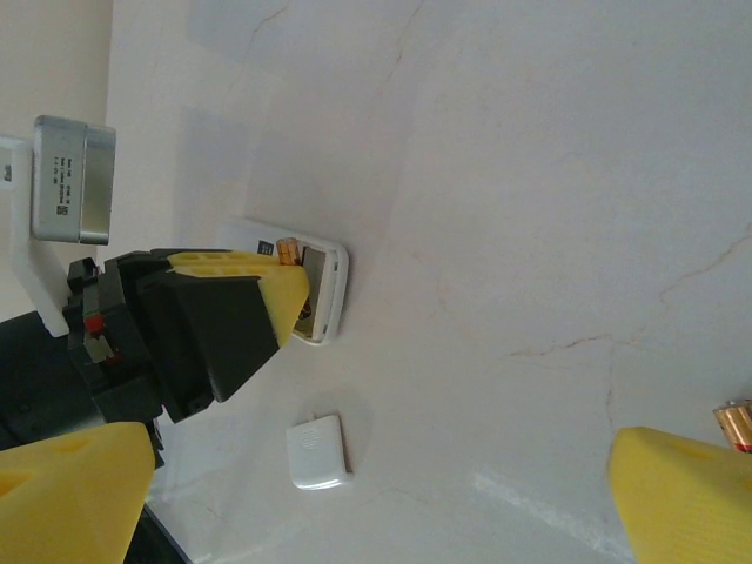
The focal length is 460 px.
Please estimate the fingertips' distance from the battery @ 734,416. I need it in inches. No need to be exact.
4
